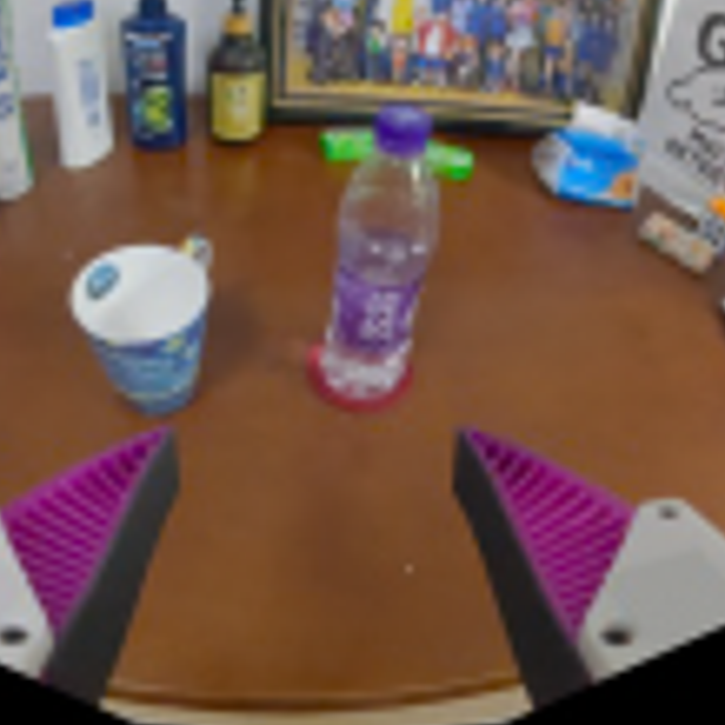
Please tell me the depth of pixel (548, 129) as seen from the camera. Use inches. 31.6
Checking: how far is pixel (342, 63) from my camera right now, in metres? 0.695
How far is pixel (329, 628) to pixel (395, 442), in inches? 6.2
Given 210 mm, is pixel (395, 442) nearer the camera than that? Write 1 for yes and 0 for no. 0
